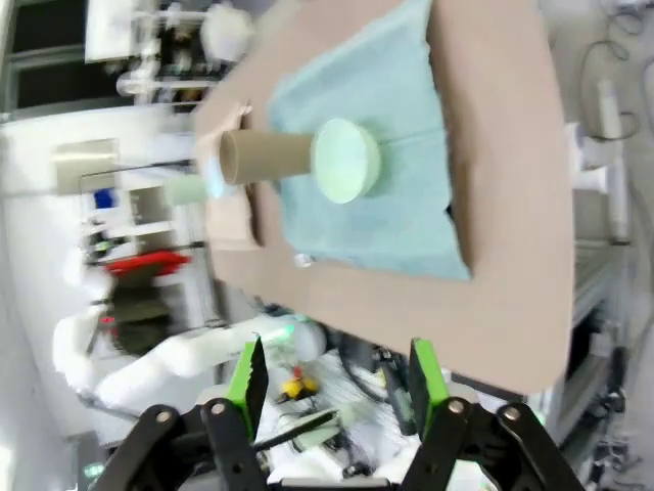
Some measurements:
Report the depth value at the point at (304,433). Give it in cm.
85.2 cm.
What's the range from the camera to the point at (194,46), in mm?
2736 mm.
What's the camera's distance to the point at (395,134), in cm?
46.1 cm.
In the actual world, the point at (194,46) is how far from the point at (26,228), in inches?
113.5 in.
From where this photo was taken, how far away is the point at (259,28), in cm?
239.3 cm.
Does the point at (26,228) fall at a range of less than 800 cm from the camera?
Yes.
